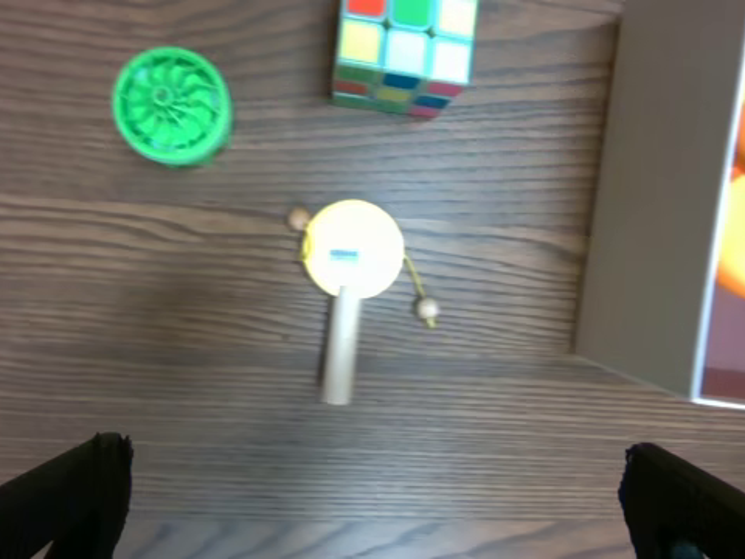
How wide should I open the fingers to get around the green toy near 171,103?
2.0 in

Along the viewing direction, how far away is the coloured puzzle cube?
8.1 in

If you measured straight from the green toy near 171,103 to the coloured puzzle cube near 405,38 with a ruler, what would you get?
4.3 in

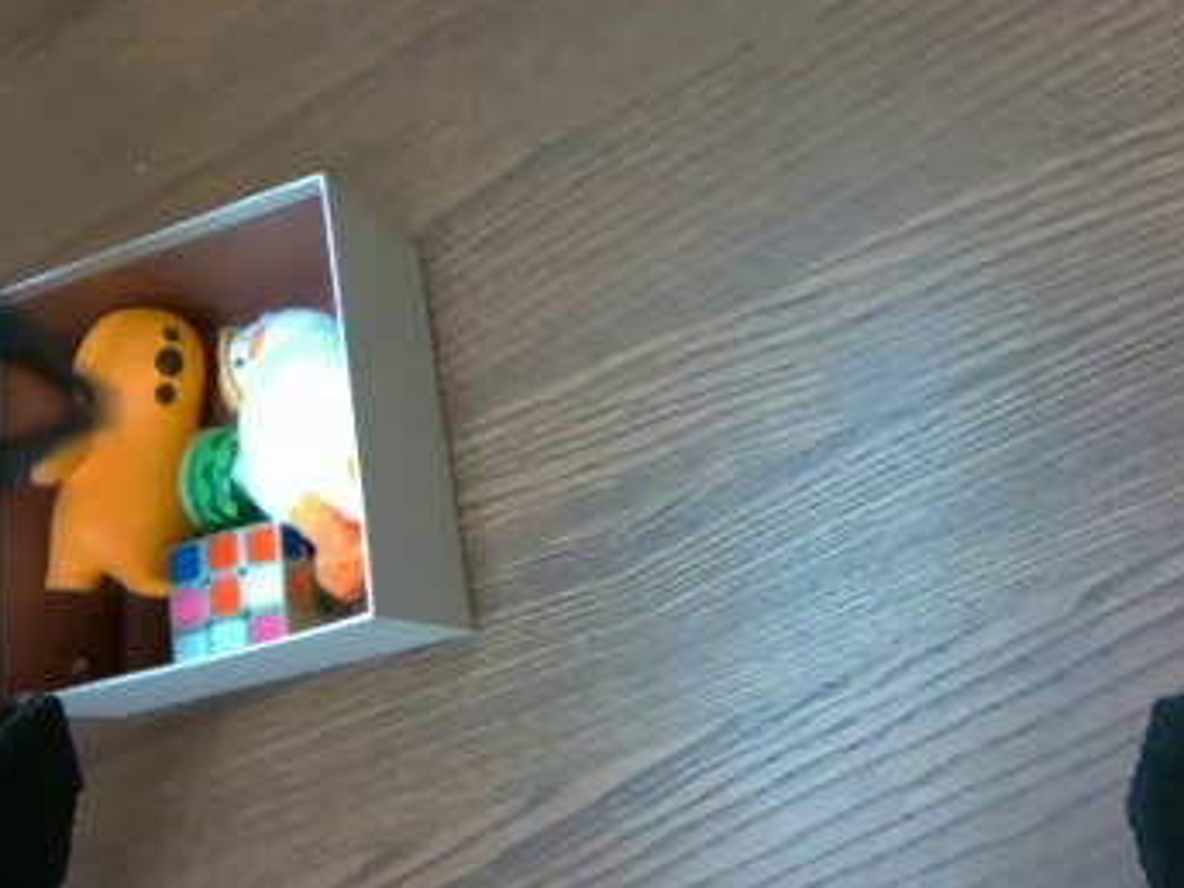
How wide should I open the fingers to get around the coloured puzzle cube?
2.5 in

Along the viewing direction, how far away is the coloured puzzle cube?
18.6 in

